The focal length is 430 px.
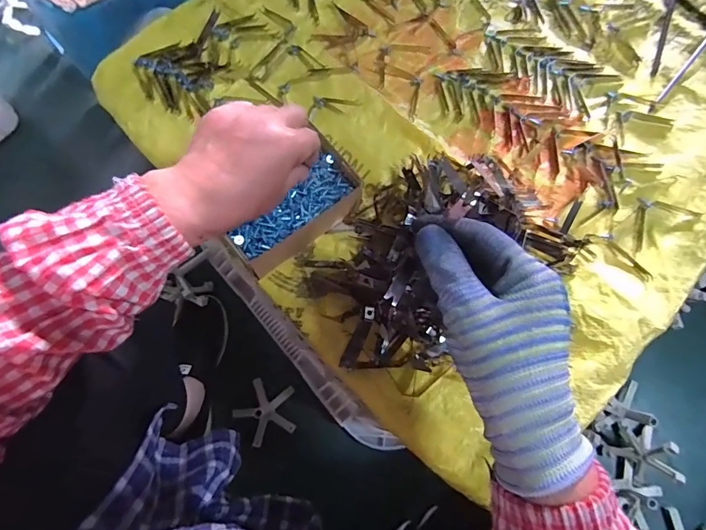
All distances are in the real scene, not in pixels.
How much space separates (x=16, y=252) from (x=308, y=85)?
0.31m

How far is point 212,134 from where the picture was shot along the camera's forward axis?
30.7cm

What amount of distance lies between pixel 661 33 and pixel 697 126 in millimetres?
125

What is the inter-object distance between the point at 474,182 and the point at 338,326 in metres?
0.19

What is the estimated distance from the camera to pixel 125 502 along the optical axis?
0.39 meters

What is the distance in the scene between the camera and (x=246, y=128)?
30.4 cm

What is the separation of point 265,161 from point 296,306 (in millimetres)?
145

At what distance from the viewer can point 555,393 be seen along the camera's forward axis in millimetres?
221

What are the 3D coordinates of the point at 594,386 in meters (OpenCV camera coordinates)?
(0.204, 0.102, 0.368)

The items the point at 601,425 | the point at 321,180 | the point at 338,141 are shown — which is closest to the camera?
the point at 321,180

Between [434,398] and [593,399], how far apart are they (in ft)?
0.44

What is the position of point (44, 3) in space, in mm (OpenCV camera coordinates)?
(-553, -470, 750)

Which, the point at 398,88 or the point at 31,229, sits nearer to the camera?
the point at 31,229

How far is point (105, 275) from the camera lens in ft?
0.86

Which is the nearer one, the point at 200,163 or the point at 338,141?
the point at 200,163

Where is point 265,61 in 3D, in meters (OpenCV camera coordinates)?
(-0.096, -0.225, 0.462)

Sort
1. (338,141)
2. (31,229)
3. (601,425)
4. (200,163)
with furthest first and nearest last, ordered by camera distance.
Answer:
(601,425), (338,141), (200,163), (31,229)

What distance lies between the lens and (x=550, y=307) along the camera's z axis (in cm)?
22.7

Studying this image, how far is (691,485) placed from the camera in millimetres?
763

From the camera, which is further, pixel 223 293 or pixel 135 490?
pixel 223 293

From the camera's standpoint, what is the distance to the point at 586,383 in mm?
370

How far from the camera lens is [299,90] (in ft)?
1.50

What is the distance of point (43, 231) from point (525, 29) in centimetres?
51.6
